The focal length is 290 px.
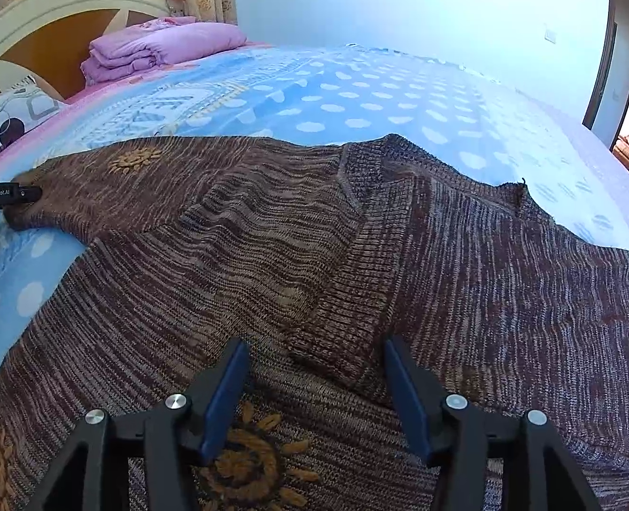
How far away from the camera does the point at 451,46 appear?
54.79 inches

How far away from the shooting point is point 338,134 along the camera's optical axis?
0.278 m

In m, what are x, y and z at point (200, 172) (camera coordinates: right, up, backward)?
(-0.094, 0.070, -0.223)

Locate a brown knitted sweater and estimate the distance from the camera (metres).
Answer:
(263, 274), 0.144 metres

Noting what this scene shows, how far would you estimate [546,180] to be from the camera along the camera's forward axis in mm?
242

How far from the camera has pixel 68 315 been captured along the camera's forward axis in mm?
119

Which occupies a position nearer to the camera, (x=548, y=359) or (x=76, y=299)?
(x=548, y=359)

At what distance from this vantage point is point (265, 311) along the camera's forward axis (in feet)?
0.426

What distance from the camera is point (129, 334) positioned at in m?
0.119

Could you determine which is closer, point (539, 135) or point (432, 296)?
point (432, 296)

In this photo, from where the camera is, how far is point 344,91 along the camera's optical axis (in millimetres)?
394

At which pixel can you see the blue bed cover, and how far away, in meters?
(358, 94), 0.385 meters

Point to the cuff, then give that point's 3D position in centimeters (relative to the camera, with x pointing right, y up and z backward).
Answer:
(334, 346), at (0.8, -3.6, -11.2)

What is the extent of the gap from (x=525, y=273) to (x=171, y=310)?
0.632 ft

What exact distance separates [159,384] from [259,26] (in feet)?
8.012

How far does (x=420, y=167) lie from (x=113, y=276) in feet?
0.745

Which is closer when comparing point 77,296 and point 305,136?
point 77,296

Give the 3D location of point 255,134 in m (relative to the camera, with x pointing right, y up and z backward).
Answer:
(-0.060, 0.123, -0.275)

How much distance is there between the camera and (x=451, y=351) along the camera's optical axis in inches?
4.33

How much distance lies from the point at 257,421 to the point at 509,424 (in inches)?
3.33
